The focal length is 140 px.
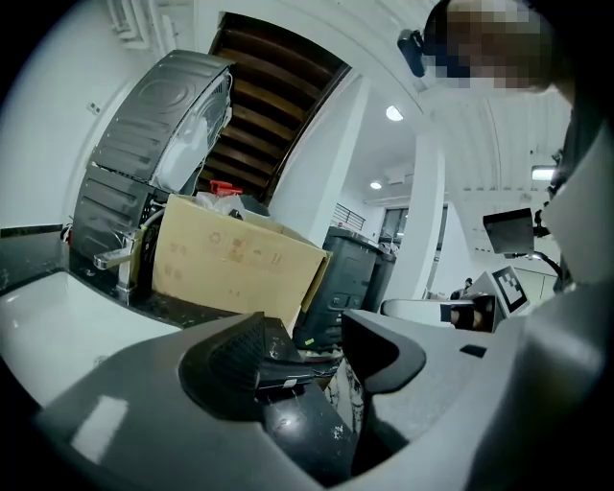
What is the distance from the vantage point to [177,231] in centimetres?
31.5

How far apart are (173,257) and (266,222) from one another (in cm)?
68.4

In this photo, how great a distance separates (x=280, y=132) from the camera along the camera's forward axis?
1.43 m

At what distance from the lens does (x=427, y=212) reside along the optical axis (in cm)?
96.8

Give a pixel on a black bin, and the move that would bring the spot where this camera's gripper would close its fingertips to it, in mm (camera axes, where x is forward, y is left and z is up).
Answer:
(350, 274), offset (893, -313, -184)

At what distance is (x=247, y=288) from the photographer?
0.42 meters

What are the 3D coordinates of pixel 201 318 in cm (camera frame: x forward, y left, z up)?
(31.5, 28.2, -20.9)

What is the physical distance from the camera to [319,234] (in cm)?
75.4

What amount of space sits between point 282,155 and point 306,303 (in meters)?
1.81

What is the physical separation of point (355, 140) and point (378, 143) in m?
1.49

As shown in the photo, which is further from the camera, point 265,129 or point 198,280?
point 265,129

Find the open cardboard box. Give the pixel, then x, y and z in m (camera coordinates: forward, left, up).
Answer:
[240,265], at (0.391, 0.188, -0.067)

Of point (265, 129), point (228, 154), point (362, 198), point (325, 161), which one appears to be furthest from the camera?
point (362, 198)

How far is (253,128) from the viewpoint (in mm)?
1419

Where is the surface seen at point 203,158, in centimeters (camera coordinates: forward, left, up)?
(80.3, 71.2, 58.1)

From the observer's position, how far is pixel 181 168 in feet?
1.98

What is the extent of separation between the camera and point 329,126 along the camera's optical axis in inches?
41.22

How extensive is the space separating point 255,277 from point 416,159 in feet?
5.81

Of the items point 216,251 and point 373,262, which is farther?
point 373,262
